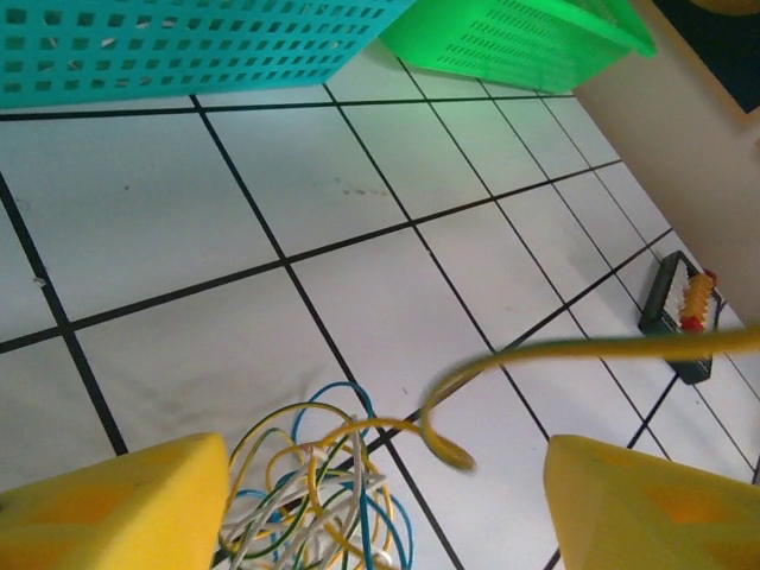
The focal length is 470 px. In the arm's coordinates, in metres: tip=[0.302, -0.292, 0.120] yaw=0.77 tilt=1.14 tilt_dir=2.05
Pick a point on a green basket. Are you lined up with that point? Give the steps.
Green basket: pixel (534, 44)
Going straight down, the gripper lands at: (230, 522)
Gap right in the image ≈ 0.166 m
Gap up in the image ≈ 0.363 m
Image right, in the arm's axes = (cos(yaw), sin(yaw)) = (cos(0.77), sin(0.77)) = (0.718, 0.696)
Image up, in the arm's axes = (-sin(yaw), cos(yaw)) = (-0.696, 0.718)
Move = gap right · image right + gap up · image up = 0.166 · (0.718, 0.696) + 0.363 · (-0.696, 0.718) = (-0.133, 0.376) m
Target = tip + move = (0.302, -0.292) + (-0.133, 0.376) = (0.169, 0.084) m
Length of the move = √((-0.133)² + 0.376²) = 0.399 m
Lined up (within 0.02 m)? 0.399 ≥ 0.02, so no
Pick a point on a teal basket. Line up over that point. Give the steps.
Teal basket: pixel (69, 50)
Going straight down, the gripper lands at: (230, 522)
Gap right in the image ≈ -0.103 m
Gap up in the image ≈ 0.150 m
Image right, in the arm's axes = (cos(yaw), sin(yaw)) = (cos(0.77), sin(0.77)) = (0.718, 0.696)
Image up, in the arm's axes = (-sin(yaw), cos(yaw)) = (-0.696, 0.718)
Move = gap right · image right + gap up · image up = -0.103 · (0.718, 0.696) + 0.150 · (-0.696, 0.718) = (-0.178, 0.036) m
Target = tip + move = (0.302, -0.292) + (-0.178, 0.036) = (0.124, -0.256) m
Length of the move = √((-0.178)² + 0.036²) = 0.182 m
Already lined up (within 0.02 m)? 0.182 ≥ 0.02, so no
